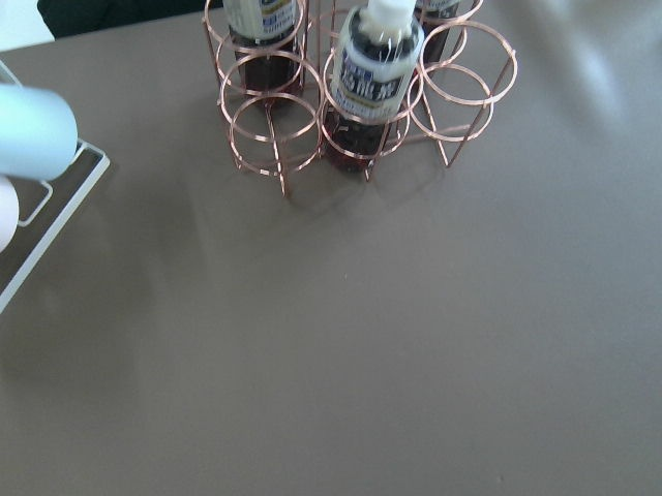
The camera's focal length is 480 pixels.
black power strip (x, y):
No black power strip visible
the spot at [333, 25] depth from viewpoint:
49.9 cm
bottle in view:
Yes
